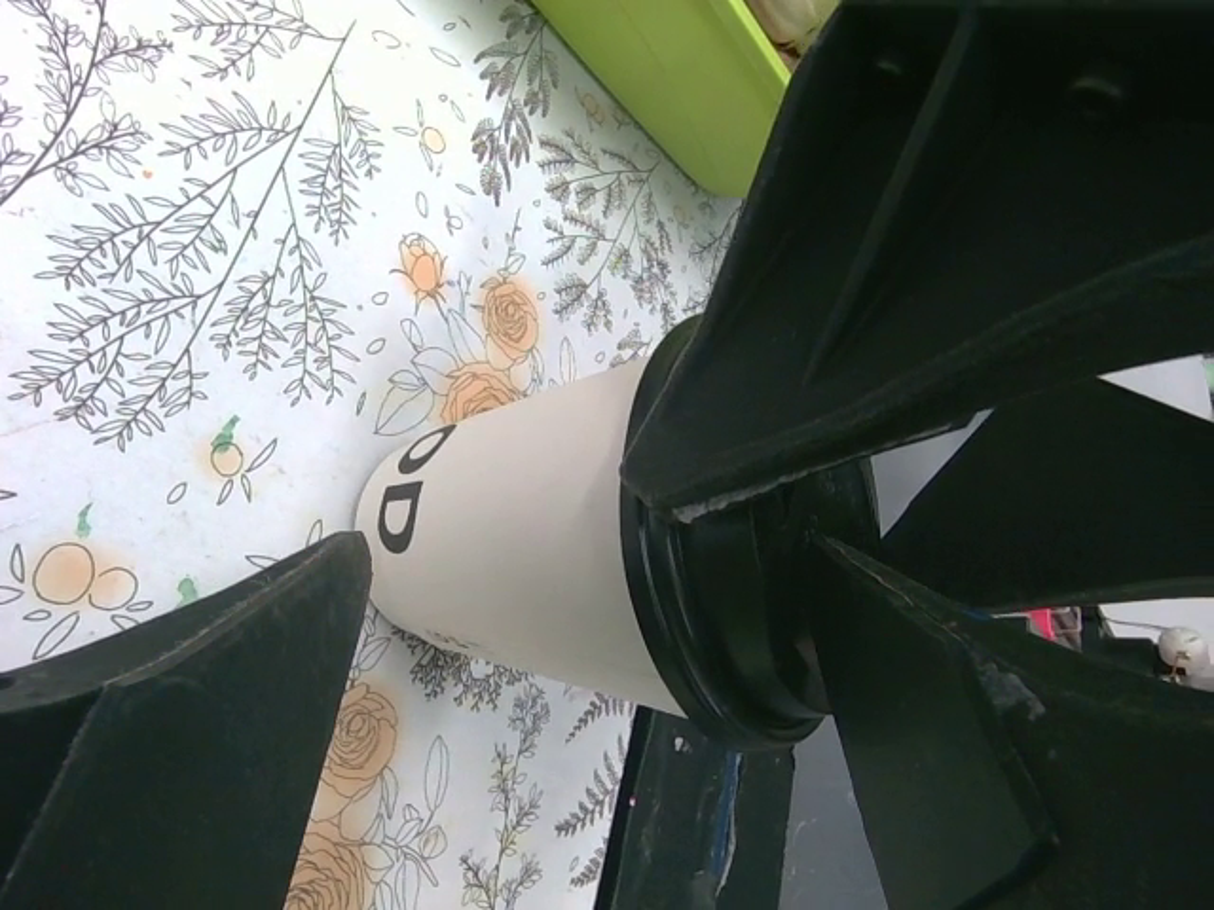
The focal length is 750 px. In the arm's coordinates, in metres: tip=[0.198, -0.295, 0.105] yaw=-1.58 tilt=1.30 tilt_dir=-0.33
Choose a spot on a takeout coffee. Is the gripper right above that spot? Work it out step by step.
Takeout coffee: pixel (513, 550)
Going straight down, the gripper lands at: (585, 551)
Error right in the picture ≈ -0.007 m
Error up in the picture ≈ 0.001 m
Picture right, in the arm's axes = (cos(yaw), sin(yaw)) = (cos(-1.58), sin(-1.58)) = (-0.009, -1.000)
Picture up, in the arm's axes = (-sin(yaw), cos(yaw)) = (1.000, -0.009)
Move = error right × picture right + error up × picture up = -0.007 × (-0.009, -1.000) + 0.001 × (1.000, -0.009) = (0.001, 0.007) m
Goal = tip + move = (0.198, -0.295) + (0.001, 0.007) = (0.199, -0.288) m
Length of the move = √(0.001² + 0.007²) = 0.007 m
Lined up (within 0.02 m)? 0.007 < 0.02, so yes
